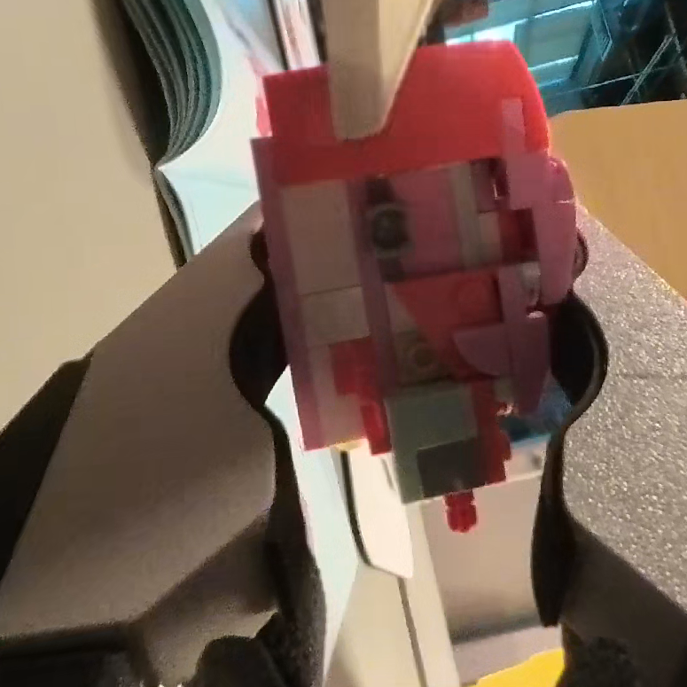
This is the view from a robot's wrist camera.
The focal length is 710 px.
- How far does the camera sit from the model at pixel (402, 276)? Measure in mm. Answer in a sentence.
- The model at pixel (402, 276) sits 103 mm from the camera.
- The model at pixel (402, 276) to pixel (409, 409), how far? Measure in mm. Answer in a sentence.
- The direct distance between the model at pixel (402, 276) and pixel (409, 409) works out to 19 mm.
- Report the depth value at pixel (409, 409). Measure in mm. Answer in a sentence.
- In this image, the depth of pixel (409, 409) is roughly 105 mm.
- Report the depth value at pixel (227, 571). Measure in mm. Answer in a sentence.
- Judging by eye, pixel (227, 571) is 72 mm from the camera.
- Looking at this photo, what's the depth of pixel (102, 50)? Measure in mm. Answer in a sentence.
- In this image, the depth of pixel (102, 50) is roughly 215 mm.
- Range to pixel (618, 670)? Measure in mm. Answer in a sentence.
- The estimated depth of pixel (618, 670) from the camera is 60 mm.
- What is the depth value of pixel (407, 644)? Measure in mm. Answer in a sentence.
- Looking through the camera, pixel (407, 644) is about 467 mm away.
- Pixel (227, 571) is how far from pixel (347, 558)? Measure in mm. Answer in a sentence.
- The real-world distance between pixel (347, 558) and pixel (227, 571) is approximately 302 mm.
